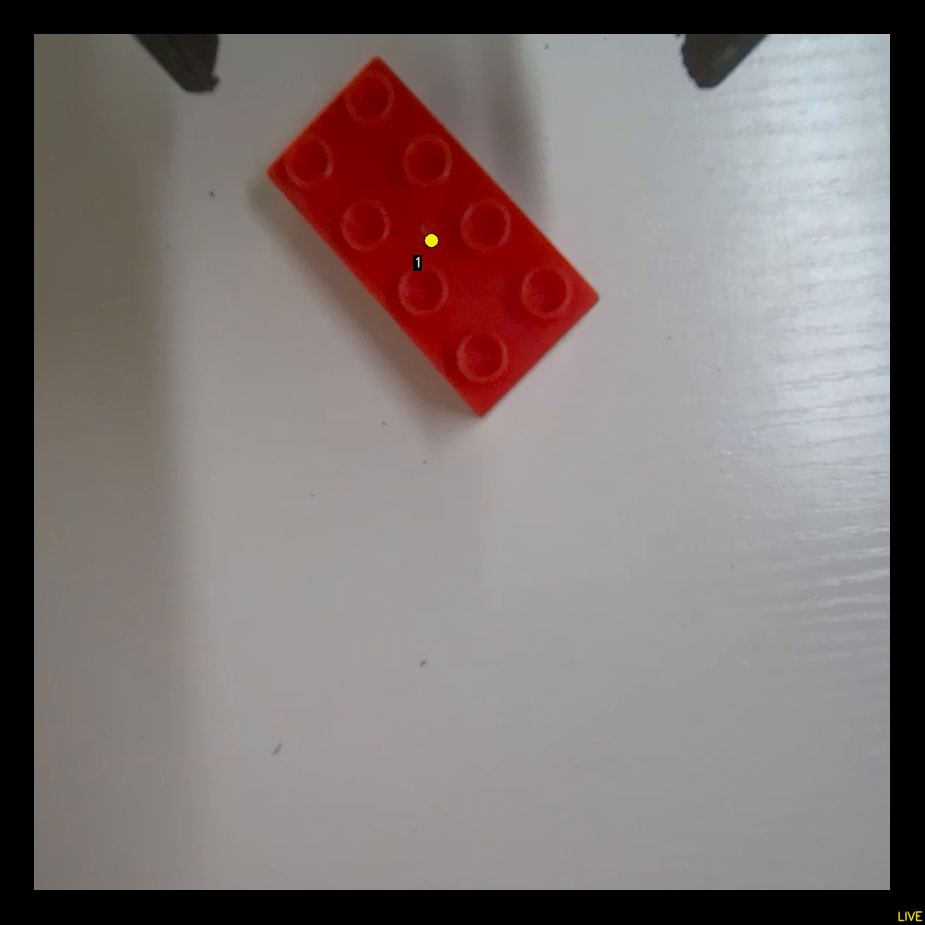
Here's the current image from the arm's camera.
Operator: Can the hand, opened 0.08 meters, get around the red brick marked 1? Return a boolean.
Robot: true
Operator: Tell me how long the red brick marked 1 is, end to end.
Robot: 0.063 meters
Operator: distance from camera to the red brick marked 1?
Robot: 0.118 meters
